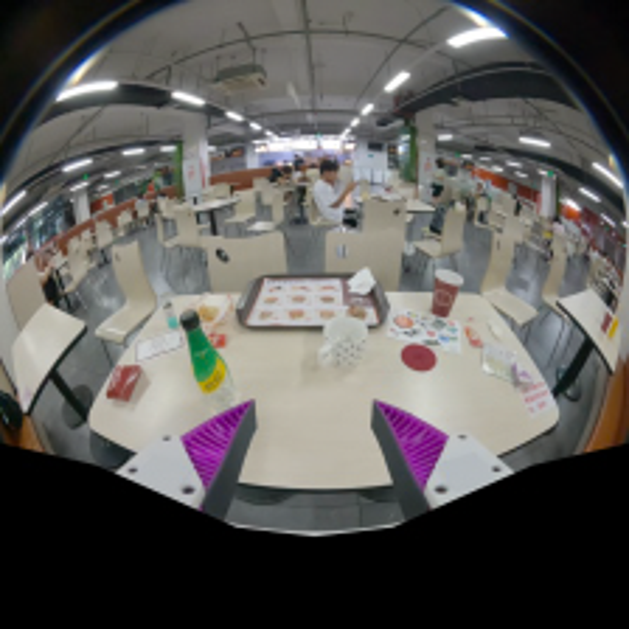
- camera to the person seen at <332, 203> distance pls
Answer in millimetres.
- In camera coordinates, the person seen at <332, 203> has a depth of 2448 mm.
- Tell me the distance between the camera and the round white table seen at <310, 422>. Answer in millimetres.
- The camera sees the round white table seen at <310, 422> at a depth of 414 mm.
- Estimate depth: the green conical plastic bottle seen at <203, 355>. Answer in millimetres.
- The range from the camera to the green conical plastic bottle seen at <203, 355> is 350 mm.
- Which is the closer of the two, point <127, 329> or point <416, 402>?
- Comparing point <127, 329> with point <416, 402>, the nearer to the camera is point <416, 402>.
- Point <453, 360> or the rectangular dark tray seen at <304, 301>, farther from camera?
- For point <453, 360> versus the rectangular dark tray seen at <304, 301>, the deeper object is the rectangular dark tray seen at <304, 301>.
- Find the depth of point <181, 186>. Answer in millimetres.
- Relative to the camera, point <181, 186> sits at a depth of 5461 mm.
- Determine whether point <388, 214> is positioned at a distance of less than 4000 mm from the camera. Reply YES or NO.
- YES
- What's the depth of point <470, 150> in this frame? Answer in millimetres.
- From the lens, point <470, 150> is about 5052 mm away.
